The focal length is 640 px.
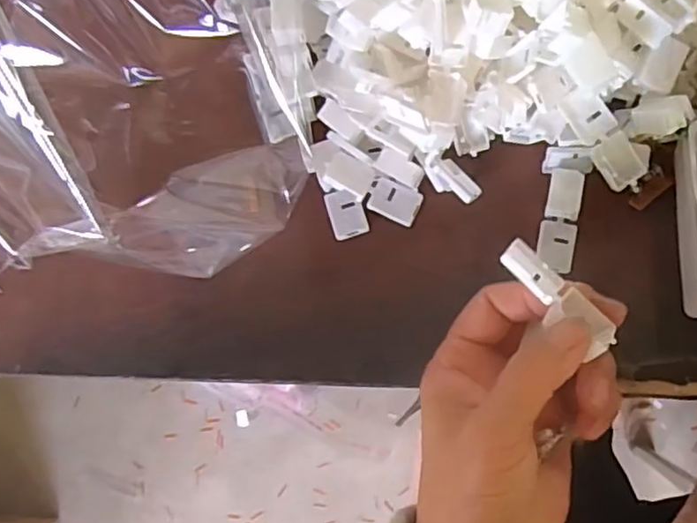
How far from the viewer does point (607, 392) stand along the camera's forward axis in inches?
9.84

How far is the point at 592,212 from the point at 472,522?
17.9cm

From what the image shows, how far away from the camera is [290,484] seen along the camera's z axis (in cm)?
105.1

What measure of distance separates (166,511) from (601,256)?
967 mm

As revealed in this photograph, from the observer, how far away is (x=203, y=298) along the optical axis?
37.1 cm

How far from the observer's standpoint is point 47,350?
1.221 feet

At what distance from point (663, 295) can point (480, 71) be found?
0.504ft

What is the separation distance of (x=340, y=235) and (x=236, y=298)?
68 millimetres

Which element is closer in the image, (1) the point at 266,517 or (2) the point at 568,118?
(2) the point at 568,118

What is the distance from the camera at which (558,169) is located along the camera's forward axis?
33.4 centimetres

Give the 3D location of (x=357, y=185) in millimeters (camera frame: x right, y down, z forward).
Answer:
(6, -42, 353)

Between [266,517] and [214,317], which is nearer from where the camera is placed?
[214,317]

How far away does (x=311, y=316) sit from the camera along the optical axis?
355mm

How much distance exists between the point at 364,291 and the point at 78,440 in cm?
96.4

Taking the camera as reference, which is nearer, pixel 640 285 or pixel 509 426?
pixel 509 426

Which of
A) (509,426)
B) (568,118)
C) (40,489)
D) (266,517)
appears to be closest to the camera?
(509,426)

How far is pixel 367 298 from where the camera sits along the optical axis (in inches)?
13.78

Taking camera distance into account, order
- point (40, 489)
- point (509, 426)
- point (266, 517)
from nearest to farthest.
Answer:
point (509, 426) → point (266, 517) → point (40, 489)

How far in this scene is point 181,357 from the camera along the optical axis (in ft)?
1.203

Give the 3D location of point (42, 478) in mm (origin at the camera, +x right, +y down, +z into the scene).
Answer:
(-547, 393, 1191)

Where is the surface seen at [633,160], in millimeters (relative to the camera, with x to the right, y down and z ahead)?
(145, -52, 313)

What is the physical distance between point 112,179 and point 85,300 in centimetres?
7.0

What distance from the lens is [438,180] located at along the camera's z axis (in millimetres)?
339
